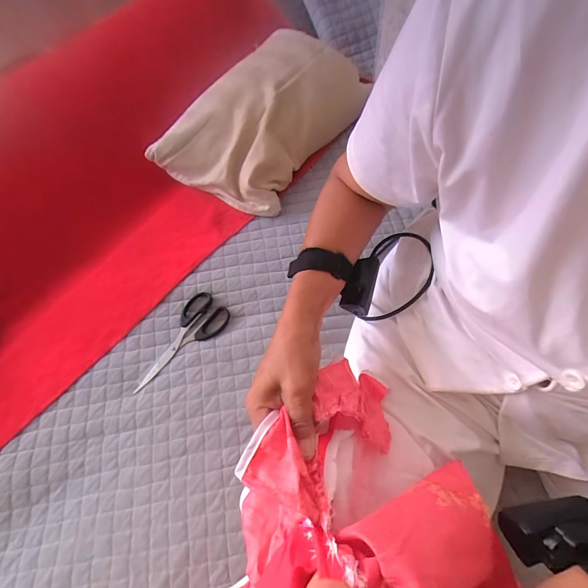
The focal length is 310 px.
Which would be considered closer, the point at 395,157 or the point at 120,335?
the point at 395,157

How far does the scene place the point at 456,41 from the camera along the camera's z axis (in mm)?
162

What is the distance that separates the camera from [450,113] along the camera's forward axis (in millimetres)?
181

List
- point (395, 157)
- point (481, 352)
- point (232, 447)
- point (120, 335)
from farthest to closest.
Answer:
1. point (120, 335)
2. point (232, 447)
3. point (481, 352)
4. point (395, 157)

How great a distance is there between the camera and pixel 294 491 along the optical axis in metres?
0.231

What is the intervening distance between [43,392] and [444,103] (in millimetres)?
572

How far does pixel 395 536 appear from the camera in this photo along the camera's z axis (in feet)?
0.696

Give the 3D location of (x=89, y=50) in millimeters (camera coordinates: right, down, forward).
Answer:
(-454, -541, 694)

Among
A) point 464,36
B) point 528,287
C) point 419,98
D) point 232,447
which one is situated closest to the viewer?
point 464,36

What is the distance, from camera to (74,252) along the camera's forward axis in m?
0.525

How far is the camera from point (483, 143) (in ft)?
0.598

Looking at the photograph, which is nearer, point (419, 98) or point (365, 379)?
point (419, 98)

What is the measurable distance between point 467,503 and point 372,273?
0.234m

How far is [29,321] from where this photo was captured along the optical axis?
1.582 ft

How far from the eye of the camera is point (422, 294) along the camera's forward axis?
36.6cm

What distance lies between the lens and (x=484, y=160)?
189 mm

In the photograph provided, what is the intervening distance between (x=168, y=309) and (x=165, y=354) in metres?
0.071

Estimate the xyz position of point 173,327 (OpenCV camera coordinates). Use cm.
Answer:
(-18.5, 5.2, 47.9)

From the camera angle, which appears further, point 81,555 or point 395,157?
point 81,555

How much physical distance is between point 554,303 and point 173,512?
0.444 meters

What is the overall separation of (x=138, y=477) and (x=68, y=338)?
0.231m

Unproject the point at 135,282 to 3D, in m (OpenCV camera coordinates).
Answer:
(-0.252, -0.018, 0.497)

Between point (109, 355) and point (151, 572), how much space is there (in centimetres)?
26.9
